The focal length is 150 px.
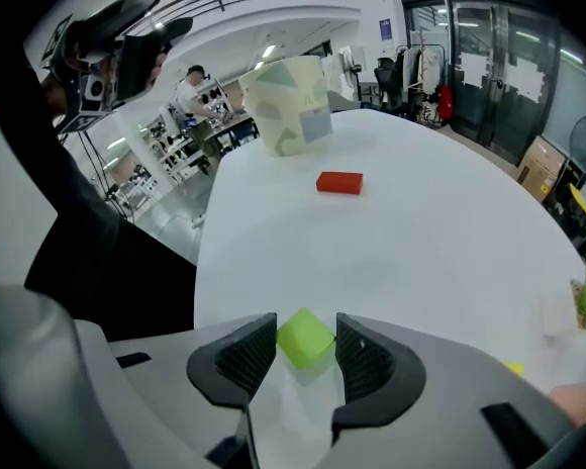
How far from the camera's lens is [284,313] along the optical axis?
0.414ft

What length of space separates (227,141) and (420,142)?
4.107m

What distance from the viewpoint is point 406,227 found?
5.46 inches

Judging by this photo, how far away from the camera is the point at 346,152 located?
0.271 m

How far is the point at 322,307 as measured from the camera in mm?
119

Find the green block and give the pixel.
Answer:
(303, 338)

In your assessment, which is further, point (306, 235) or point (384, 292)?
point (306, 235)

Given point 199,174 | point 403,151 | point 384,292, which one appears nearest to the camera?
point 384,292

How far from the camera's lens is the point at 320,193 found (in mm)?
211

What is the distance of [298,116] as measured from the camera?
0.254 metres

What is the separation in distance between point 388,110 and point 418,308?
2.749 meters

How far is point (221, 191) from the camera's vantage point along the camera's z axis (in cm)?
31.6

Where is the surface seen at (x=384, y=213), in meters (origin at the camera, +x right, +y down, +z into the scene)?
(0.105, -0.025, 0.159)

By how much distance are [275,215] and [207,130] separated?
2461 millimetres

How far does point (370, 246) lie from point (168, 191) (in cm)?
454.2

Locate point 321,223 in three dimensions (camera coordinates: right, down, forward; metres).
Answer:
(0.034, -0.013, 0.177)

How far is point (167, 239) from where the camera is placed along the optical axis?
6.054 feet

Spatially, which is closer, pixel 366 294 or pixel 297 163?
pixel 366 294
